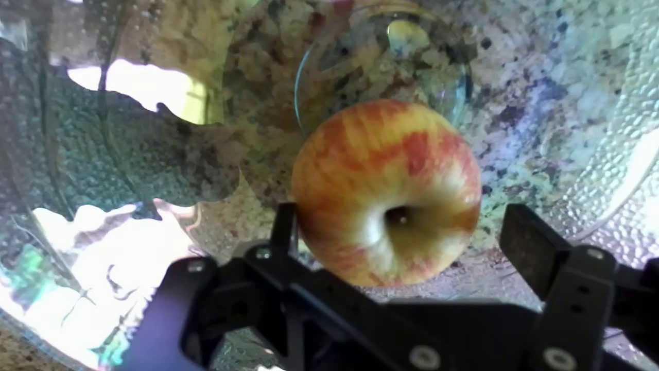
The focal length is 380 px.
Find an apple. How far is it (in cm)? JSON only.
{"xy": [385, 191], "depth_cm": 13.6}
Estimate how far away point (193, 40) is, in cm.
17.6
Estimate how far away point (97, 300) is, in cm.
15.3
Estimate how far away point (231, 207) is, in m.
0.226
